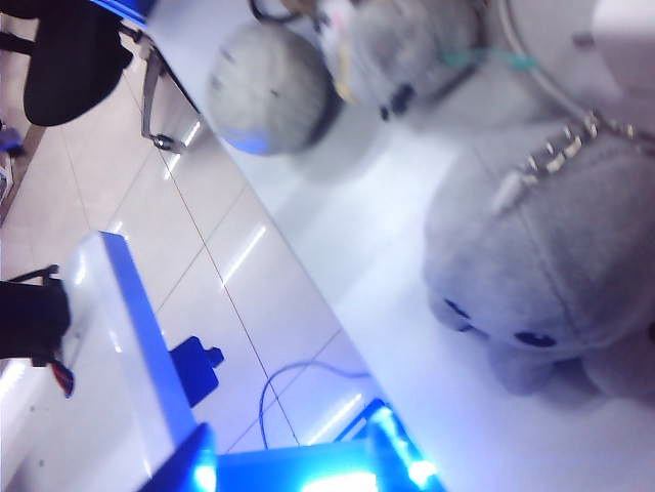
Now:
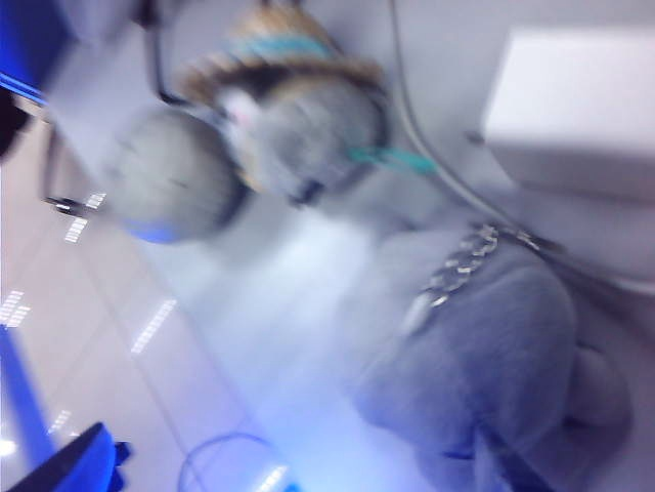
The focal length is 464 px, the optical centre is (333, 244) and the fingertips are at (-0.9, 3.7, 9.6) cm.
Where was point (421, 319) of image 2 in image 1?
[513, 194]
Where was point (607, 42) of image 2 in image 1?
out of view
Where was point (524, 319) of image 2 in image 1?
[620, 202]
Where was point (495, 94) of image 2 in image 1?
out of view
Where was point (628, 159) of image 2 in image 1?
out of view
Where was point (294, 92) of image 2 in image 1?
out of view
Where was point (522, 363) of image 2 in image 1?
[613, 243]
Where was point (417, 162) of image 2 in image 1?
[515, 60]
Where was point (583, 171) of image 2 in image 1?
out of view
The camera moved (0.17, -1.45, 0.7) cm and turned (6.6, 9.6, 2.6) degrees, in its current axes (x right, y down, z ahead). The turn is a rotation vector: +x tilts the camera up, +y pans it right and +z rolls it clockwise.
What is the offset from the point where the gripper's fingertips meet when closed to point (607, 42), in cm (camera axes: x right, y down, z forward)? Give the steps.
Same point in image 1: out of view, so can't triangulate
Estimated depth ≈ 11.2 cm
Right of the camera = (x - centre x) × depth / focal length = (607 - 333) × 11.2 / 464 = 6.6 cm
Down from the camera = (y - centre y) × depth / focal length = (42 - 244) × 11.2 / 464 = -4.9 cm
Offset = (right, down, depth) - fingertips = (6.6, -4.9, 11.2) - (-0.9, 3.7, 9.6) = (7.5, -8.6, 1.6) cm
Between the fingers? no
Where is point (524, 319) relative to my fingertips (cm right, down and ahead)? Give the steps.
Same point in image 1: (620, 202)
Lens distortion: small
With the camera's turn undone = (620, 202) rotated by (-6.6, -9.6, -2.6) degrees = (520, 247)
Shift in y = 247 - 319 = -72 px
Pixels from centre = 247 - 244 = 3 px
Depth = (focal length × move down - pixels from centre × move ahead) / shift = (464 × (-1.45) - 3 × 0.7) / (-72) = (-672.8 - 2.1) / (-72) = -674.9 / (-72) = 9.4 cm
Right of the camera = (x - centre x) × depth / focal length = (524 - 333) × 9.4 / 464 = 3.9 cm
Down from the camera = (y - centre y) × depth / focal length = (319 - 244) × 9.4 / 464 = 1.5 cm
Offset = (right, down, depth) - fingertips = (3.9, 1.5, 9.4) - (-0.9, 3.7, 9.6) = (4.8, -2.2, -0.2) cm
Between the fingers? no
